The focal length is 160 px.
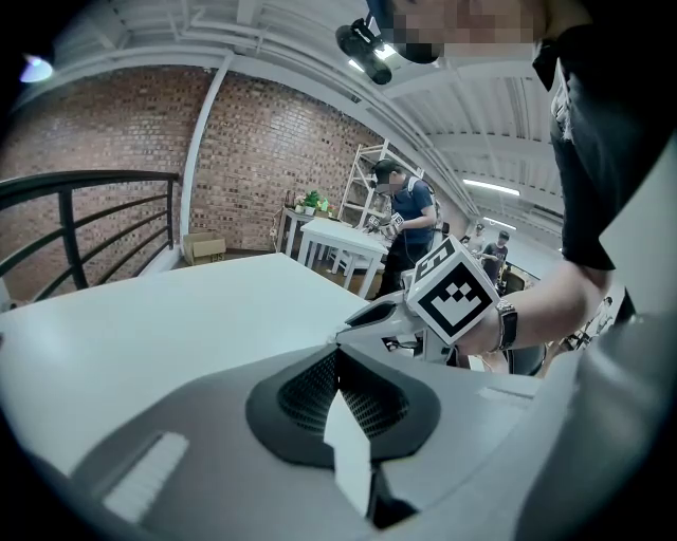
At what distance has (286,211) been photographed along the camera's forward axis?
1.86 m

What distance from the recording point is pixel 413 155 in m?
2.61

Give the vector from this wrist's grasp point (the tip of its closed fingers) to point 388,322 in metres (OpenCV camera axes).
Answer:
(0.046, 0.006, 0.055)

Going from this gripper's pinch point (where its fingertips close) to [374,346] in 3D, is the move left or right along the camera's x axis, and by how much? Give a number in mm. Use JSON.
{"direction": "right", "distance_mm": 32}

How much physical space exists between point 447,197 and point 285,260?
16.808ft

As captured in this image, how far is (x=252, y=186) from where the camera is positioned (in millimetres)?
1679

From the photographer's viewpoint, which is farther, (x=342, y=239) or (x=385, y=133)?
(x=385, y=133)

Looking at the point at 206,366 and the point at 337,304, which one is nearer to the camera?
the point at 206,366

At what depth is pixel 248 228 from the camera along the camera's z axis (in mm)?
1876

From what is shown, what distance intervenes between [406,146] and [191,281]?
357.7cm

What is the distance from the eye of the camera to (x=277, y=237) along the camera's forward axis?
2.12m

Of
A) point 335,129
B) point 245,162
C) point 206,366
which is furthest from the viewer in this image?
point 335,129

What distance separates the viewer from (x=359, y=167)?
2.19 metres

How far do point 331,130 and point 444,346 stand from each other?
8.542ft

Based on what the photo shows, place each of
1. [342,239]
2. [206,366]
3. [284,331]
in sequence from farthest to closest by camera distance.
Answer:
[342,239], [284,331], [206,366]

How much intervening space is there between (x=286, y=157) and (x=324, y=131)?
2.157 ft

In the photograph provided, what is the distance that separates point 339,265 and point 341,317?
2166mm

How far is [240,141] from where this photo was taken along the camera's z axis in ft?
4.47

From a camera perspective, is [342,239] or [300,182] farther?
[300,182]

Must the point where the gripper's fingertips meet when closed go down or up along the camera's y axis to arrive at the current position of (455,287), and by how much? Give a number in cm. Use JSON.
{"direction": "up", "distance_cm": 3.8}

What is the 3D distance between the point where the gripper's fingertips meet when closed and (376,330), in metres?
0.07

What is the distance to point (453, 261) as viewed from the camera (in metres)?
0.11

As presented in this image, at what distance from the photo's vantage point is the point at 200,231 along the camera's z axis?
5.148 feet

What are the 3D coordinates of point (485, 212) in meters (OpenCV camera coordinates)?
(4.616, -1.785, 3.878)

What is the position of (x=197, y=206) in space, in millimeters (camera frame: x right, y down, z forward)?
(-1665, -732, 1433)

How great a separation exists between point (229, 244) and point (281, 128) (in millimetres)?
1616

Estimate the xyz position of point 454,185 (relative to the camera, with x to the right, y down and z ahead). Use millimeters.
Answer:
(2988, -2182, 3356)
